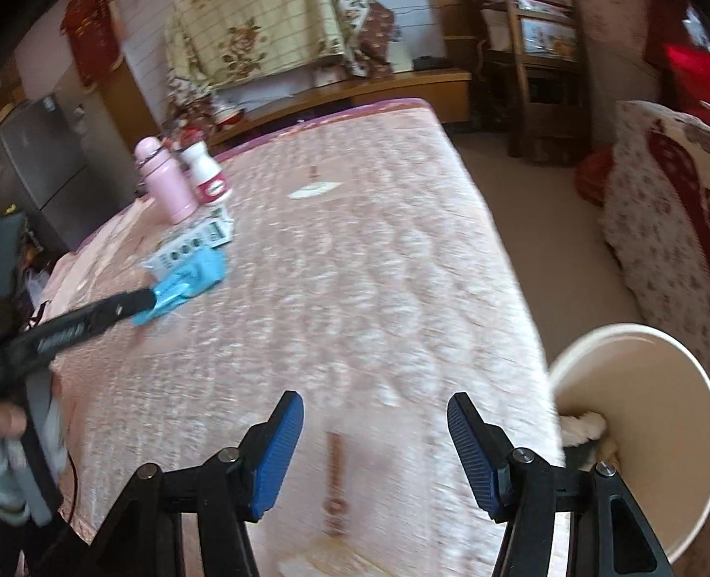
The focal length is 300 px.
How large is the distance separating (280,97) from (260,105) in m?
0.12

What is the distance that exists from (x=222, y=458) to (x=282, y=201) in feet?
1.14

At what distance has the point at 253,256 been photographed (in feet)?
0.99

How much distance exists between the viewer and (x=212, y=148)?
51.30 inches

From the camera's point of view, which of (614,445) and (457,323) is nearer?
(457,323)

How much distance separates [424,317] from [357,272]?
0.07 meters

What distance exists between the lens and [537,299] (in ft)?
2.23

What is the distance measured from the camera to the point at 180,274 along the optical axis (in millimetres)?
279

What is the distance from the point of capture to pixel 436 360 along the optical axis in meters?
0.17

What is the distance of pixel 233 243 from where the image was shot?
335mm

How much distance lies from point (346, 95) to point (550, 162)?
973 millimetres

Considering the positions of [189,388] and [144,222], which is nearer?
[189,388]

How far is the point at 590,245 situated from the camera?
727 millimetres

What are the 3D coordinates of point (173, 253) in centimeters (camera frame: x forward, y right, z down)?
(31.6, -22.2, -4.7)

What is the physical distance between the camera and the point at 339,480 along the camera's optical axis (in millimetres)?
138

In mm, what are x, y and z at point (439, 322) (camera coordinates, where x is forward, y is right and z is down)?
(188, 55, 22)

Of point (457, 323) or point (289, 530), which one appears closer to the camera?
point (289, 530)
